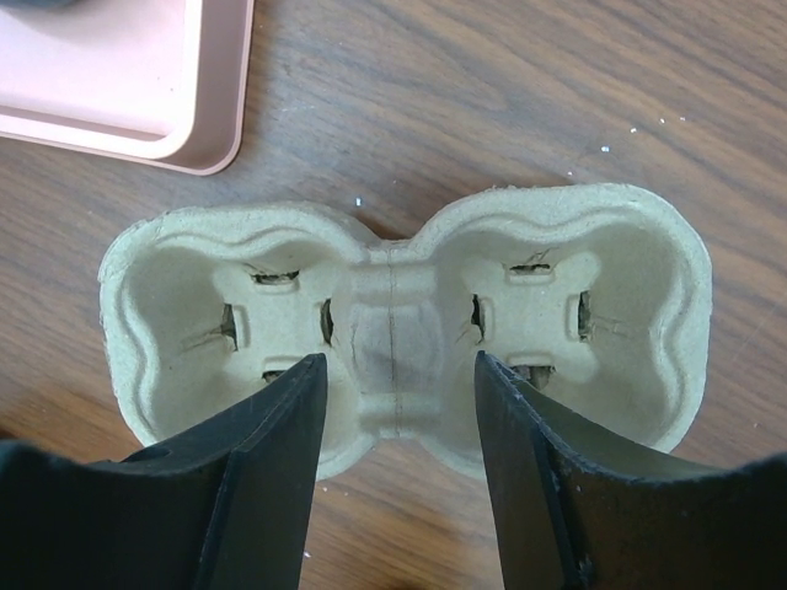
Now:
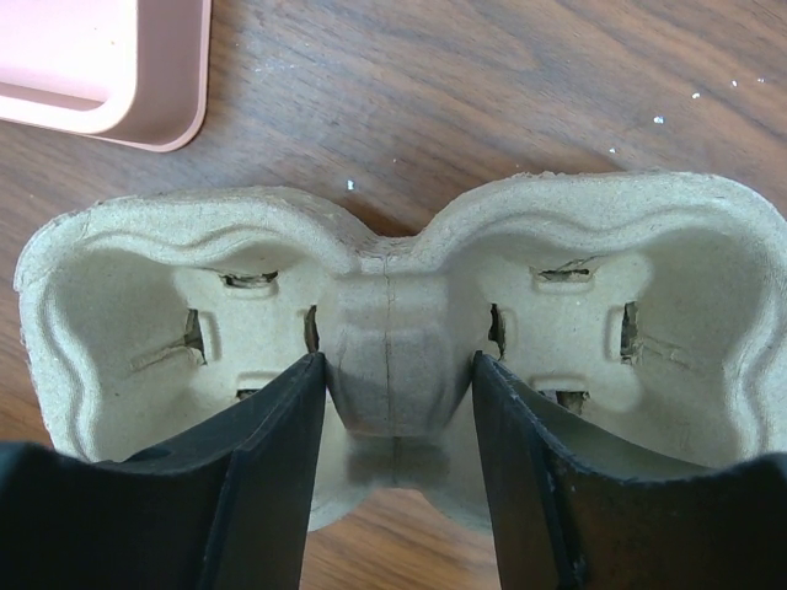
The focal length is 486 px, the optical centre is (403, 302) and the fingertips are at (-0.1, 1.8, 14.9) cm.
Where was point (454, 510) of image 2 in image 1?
[445, 454]
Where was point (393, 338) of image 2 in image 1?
[395, 312]
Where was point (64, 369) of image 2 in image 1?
[133, 344]
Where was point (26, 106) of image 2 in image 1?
[100, 137]
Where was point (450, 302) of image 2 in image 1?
[439, 287]
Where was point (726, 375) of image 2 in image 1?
[651, 337]
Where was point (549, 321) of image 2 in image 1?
[520, 308]
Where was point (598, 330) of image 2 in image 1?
[559, 314]
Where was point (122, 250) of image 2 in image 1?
[184, 248]
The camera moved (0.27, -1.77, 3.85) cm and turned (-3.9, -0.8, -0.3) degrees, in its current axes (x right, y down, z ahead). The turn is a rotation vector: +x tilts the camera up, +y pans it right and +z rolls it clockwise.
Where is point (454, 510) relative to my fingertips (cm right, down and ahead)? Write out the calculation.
In image 1: (445, 454)
Lens distortion: small
Without the rotation = (445, 454) rotated by (3.9, 0.8, 0.3) degrees = (450, 419)
Disparity in y = 419 - 510 = -91 px
Pixels from centre = 419 - 302 = 117 px
Depth = (focal length · move down - pixels from centre · move ahead) / disparity = (486 · (-1.77) - 117 · 3.85) / (-91) = (-860.22 - 450.45) / (-91) = -1310.67 / (-91) = 14.4 cm
Right of the camera = (x - centre x) · depth / focal length = (454 - 403) · 14.4 / 486 = 1.5 cm
Down from the camera = (y - centre y) · depth / focal length = (510 - 302) · 14.4 / 486 = 6.2 cm
Offset = (right, down, depth) - fingertips = (1.5, 6.2, 14.4) - (-0.1, 1.8, 14.9) = (1.6, 4.4, -0.5) cm
Between the fingers? no
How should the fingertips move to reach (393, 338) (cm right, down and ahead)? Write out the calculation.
In image 1: (395, 312)
Lens distortion: small
Without the rotation = (395, 312) rotated by (3.9, 0.8, 0.3) degrees = (402, 279)
Disparity in y = 279 - 338 = -59 px
Pixels from centre = 279 - 302 = -23 px
Depth = (focal length · move down - pixels from centre · move ahead) / disparity = (486 · (-1.77) - (-23) · 3.85) / (-59) = (-860.22 - (-88.55)) / (-59) = -771.67 / (-59) = 13.1 cm
Right of the camera = (x - centre x) · depth / focal length = (393 - 403) · 13.1 / 486 = -0.3 cm
Down from the camera = (y - centre y) · depth / focal length = (338 - 302) · 13.1 / 486 = 1.0 cm
Offset = (right, down, depth) - fingertips = (-0.3, 1.0, 13.1) - (-0.1, 1.8, 14.9) = (-0.2, -0.8, -1.8) cm
Between the fingers? no
